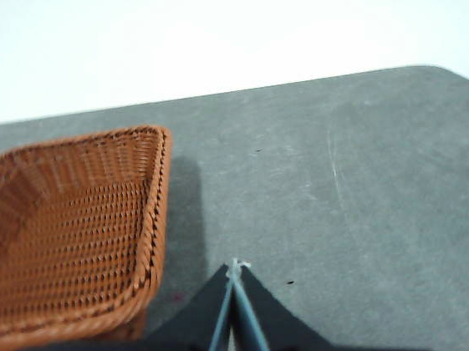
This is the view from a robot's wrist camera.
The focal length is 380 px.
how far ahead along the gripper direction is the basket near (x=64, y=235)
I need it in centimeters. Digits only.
21
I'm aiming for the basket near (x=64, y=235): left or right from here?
left
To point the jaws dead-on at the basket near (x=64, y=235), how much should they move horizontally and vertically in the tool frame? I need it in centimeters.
17 to the left and 9 down
